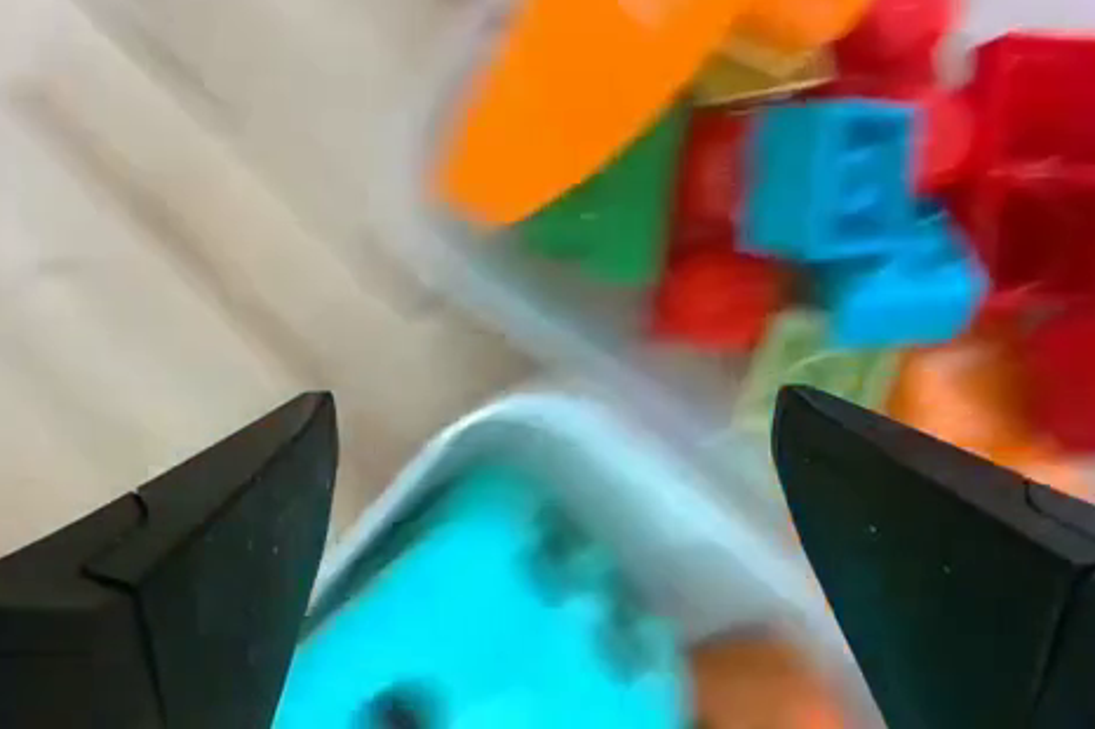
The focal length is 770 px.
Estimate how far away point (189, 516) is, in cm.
6.9
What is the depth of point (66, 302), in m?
0.254
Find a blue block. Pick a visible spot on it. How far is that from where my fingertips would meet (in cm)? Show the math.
Where the fingertips would meet: pixel (576, 436), depth ≈ 10.9 cm
Blue block: pixel (825, 212), depth ≈ 15.9 cm
Forward = object depth - fingertip depth = 15.9 - 10.9 = 5.0 cm
Right of the fingertips ≈ 5.7 cm
Down from the fingertips ≈ -3.8 cm
Distance = √(forward² + right² + down²) = √(5.0² + 5.7² + (-3.8)²) = 8.5 cm
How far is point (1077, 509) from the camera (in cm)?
6.9
